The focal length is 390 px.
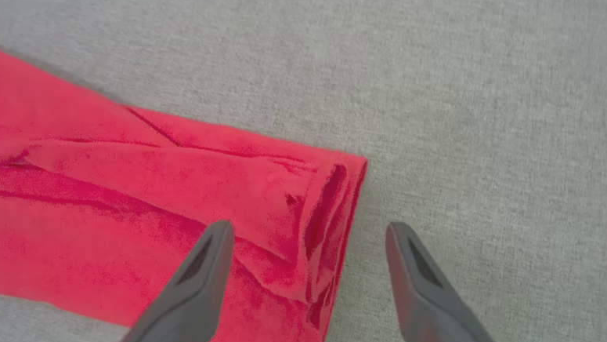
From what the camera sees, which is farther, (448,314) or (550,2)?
(550,2)

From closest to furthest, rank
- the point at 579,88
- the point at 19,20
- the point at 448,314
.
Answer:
the point at 448,314 → the point at 579,88 → the point at 19,20

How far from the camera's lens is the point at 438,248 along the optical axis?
7.19 inches

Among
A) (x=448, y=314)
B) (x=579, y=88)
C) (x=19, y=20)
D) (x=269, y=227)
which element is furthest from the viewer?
(x=19, y=20)

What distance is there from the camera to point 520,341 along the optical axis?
0.169m

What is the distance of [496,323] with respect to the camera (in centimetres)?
17.2

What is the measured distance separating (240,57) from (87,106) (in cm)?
8.4

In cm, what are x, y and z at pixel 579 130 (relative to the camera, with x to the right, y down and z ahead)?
(13.9, -2.0, 19.4)

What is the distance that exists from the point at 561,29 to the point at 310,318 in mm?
205

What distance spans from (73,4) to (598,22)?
0.318m

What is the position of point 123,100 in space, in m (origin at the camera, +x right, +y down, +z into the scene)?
(-0.102, -0.040, 0.219)

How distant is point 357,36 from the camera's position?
21.8cm

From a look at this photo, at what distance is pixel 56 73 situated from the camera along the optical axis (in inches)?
9.06

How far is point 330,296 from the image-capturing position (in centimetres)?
17.4

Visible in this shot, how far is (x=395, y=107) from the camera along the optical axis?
0.667 feet

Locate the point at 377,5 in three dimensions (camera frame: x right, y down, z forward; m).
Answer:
(0.043, -0.096, 0.225)

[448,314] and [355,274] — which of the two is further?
[355,274]

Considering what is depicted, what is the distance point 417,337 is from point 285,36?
0.182m

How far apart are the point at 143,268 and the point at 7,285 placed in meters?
0.078

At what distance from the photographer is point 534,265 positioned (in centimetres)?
17.7

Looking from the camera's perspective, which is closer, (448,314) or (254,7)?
(448,314)

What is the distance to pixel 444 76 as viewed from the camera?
207 millimetres
